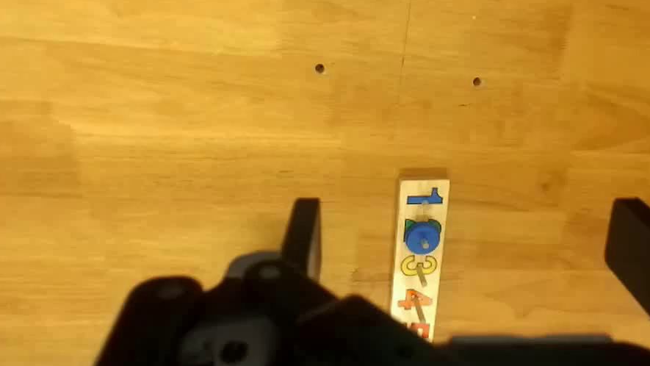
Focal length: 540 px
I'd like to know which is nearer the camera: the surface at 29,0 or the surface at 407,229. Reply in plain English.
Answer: The nearer one is the surface at 29,0.
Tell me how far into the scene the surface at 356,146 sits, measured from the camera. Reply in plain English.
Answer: Around 55.1 cm.
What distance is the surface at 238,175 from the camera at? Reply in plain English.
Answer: It's about 55.7 cm away.
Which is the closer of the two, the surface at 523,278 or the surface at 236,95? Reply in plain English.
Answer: The surface at 236,95 is the nearer one.
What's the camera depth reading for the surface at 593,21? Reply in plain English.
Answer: About 51.4 cm from the camera.
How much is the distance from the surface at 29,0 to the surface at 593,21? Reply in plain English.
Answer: Approximately 52.5 cm.
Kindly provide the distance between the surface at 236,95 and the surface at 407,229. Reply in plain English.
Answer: Looks like 22.9 cm.
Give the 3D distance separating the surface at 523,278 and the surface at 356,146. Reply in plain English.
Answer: 26.3 cm or so.
